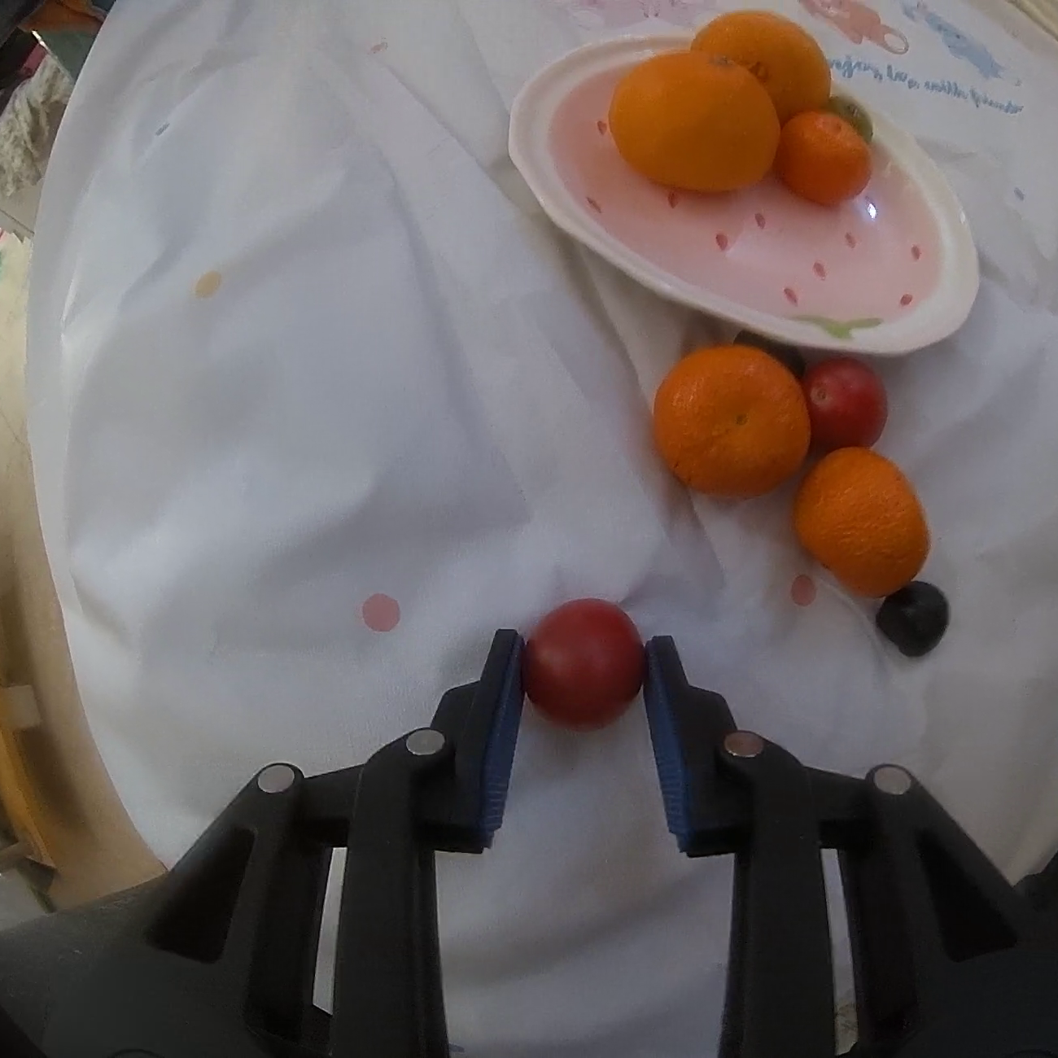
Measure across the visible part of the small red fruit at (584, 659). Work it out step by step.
Actual size ≈ 3.1 cm
Edge pixels: (584, 598), (584, 730)
Apparent size = 730 − 598 = 132 px
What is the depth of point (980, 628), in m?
0.13
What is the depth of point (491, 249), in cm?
14.1
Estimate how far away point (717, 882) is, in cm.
11.2
